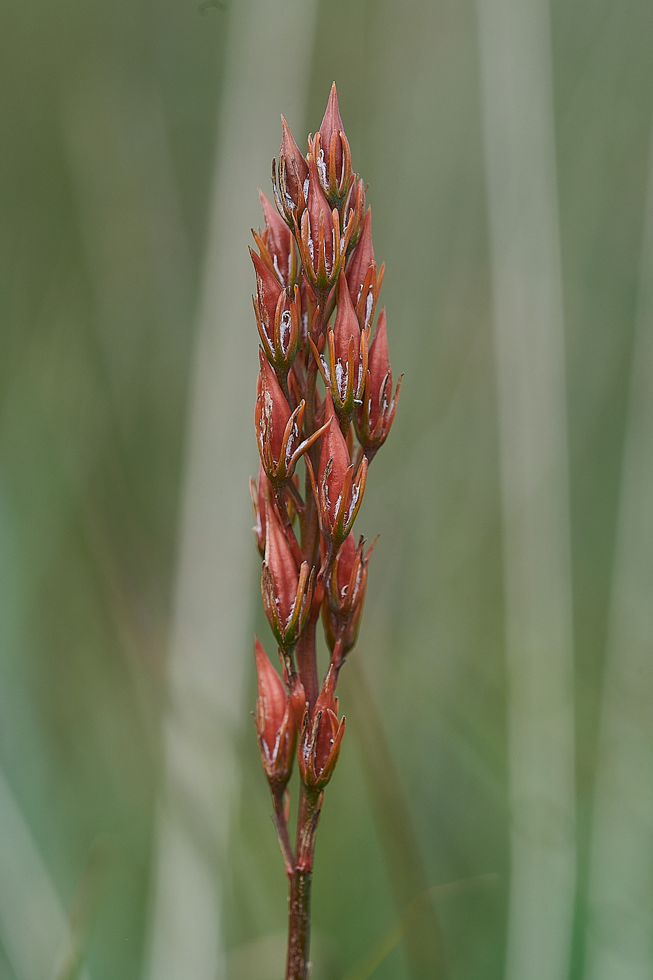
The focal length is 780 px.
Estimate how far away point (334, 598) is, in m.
0.065
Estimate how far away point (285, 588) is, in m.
0.064
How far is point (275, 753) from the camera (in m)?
0.065
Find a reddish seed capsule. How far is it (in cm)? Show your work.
Position in the image: (275, 721)
Endpoints: (256, 637), (281, 788)
Size in the image = sqrt((281 - 256)^2 + (788 - 637)^2) = 153 px
Actual size ≈ 1.3 cm
Distance = focal length * actual size / size in the image = 780 * 1.3 / 153 = 6.6 cm
